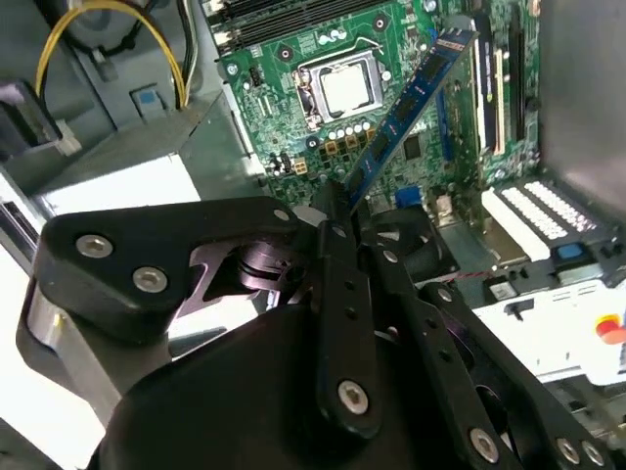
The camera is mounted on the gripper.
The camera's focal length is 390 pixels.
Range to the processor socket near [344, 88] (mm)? 307
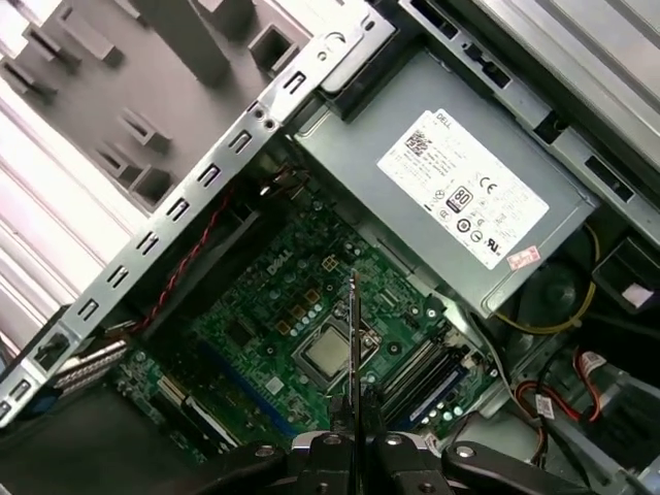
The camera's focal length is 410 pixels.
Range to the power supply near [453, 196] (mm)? 202
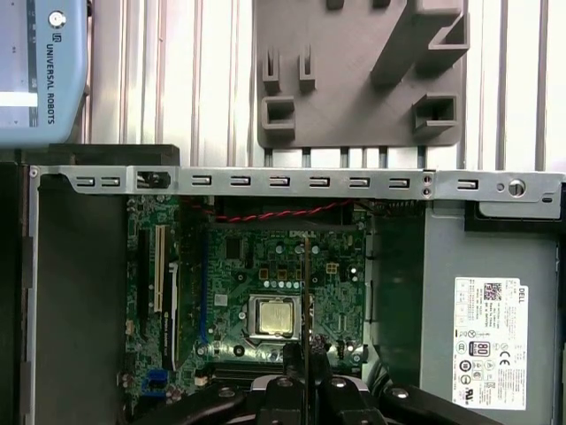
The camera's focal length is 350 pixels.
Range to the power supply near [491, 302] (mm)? 204
